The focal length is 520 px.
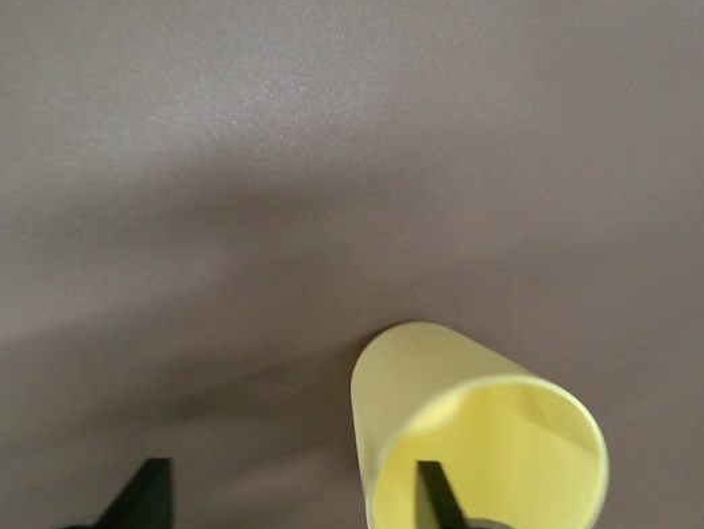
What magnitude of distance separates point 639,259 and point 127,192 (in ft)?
0.74

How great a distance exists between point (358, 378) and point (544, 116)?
0.13 m

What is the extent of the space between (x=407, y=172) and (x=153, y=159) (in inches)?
3.96

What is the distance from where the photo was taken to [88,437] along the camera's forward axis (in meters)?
0.21

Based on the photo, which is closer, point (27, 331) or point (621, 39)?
point (27, 331)

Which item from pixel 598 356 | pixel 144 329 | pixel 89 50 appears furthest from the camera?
pixel 598 356

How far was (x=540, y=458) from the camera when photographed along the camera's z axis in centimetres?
19.2

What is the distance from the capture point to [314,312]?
0.727ft

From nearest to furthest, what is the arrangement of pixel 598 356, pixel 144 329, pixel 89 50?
pixel 89 50 < pixel 144 329 < pixel 598 356

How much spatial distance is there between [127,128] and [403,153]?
10.7 centimetres

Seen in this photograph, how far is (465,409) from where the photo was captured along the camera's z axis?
0.24m

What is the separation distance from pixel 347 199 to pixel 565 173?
0.10m

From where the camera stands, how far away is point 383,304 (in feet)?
0.74

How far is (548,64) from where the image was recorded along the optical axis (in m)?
0.22

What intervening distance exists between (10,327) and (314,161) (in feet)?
0.45

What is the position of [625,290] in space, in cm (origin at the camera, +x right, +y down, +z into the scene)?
(12.7, 1.2, 24.9)

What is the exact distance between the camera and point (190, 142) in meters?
0.20

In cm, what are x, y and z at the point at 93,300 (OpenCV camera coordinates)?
(-10.3, 1.4, 20.3)

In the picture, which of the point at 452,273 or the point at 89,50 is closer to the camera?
the point at 89,50

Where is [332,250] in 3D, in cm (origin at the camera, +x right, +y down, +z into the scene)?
(-0.8, -0.6, 21.8)

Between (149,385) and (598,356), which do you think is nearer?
(149,385)

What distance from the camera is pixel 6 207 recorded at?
0.19 metres

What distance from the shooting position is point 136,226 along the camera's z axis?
0.658 feet
